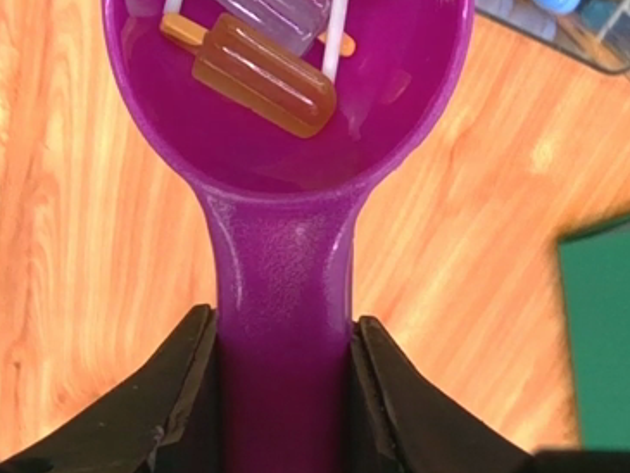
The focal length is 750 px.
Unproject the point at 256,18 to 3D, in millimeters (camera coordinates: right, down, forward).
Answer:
(-9, -34, 116)

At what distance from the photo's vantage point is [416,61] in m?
0.11

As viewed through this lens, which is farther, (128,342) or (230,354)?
(128,342)

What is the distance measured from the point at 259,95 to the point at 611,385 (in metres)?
0.41

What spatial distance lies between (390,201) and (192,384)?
262 mm

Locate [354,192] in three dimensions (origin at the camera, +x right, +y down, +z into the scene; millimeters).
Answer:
(6, -7, 111)

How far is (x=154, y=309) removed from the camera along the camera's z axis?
1.203ft

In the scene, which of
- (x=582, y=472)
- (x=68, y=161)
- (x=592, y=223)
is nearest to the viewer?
(x=582, y=472)

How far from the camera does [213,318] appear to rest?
130 millimetres

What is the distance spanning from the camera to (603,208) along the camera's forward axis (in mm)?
385

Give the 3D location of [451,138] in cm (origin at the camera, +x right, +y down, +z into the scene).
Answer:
(6.1, -4.4, 33.7)

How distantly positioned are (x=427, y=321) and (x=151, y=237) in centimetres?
16.5

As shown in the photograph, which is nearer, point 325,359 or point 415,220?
point 325,359

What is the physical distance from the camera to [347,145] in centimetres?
11.3

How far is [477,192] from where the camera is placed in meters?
0.36

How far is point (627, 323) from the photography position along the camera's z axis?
1.382 ft

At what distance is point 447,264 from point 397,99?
284 mm

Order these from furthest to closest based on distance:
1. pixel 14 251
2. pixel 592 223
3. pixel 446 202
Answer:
pixel 592 223 → pixel 446 202 → pixel 14 251

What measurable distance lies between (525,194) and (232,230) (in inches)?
11.09

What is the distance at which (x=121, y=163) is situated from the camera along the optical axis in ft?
1.01

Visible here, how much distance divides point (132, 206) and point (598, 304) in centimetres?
25.6

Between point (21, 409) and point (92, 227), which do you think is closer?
point (92, 227)

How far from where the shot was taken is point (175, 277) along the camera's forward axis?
356 millimetres
